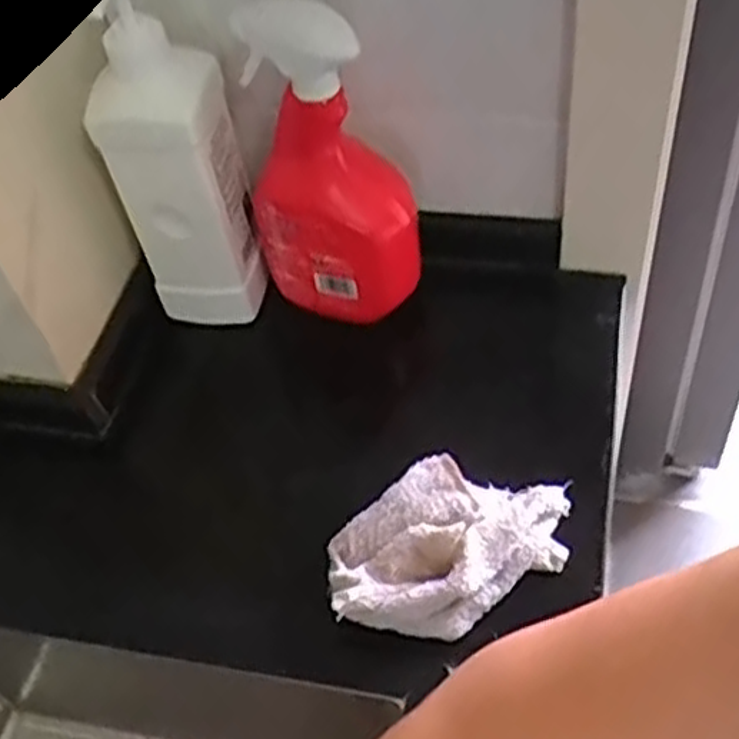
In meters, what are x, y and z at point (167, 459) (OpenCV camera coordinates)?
(-0.150, 0.067, 0.692)

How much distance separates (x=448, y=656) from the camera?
1.867 feet

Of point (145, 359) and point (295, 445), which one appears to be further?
point (295, 445)

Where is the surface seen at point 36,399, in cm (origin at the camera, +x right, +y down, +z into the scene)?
(-24.4, 2.2, 68.3)

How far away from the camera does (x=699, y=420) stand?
1.285 metres

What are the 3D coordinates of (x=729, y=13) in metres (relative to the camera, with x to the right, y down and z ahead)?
(0.331, -0.327, 0.849)

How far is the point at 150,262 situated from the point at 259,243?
0.275 ft

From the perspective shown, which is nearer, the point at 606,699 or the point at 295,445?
the point at 606,699

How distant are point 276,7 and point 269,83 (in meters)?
0.120

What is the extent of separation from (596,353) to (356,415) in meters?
0.222

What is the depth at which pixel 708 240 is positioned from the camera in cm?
105.2

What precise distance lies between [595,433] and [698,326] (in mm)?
550

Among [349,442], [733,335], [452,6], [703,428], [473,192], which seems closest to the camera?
[452,6]

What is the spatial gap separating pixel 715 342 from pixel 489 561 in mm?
732

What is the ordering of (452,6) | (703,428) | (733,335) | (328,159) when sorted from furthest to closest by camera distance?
(703,428)
(733,335)
(328,159)
(452,6)

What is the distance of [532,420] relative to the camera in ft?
2.429

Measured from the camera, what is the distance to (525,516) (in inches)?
23.49

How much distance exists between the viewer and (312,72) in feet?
1.937

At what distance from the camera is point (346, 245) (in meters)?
0.673

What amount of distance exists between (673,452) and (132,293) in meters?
0.877

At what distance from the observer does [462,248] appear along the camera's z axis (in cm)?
73.2

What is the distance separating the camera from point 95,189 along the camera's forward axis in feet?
2.204

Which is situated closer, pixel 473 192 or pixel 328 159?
pixel 328 159
